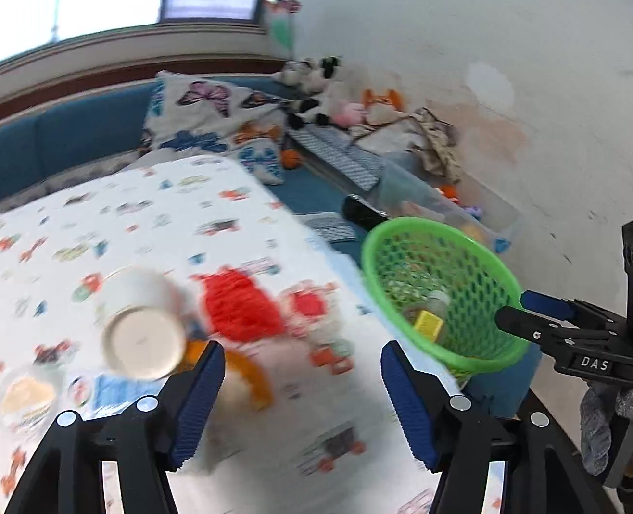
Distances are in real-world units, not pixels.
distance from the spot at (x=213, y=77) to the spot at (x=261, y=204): 112.7 cm.
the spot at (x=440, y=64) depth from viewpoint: 85.4 cm.
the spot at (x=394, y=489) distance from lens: 16.9 cm.
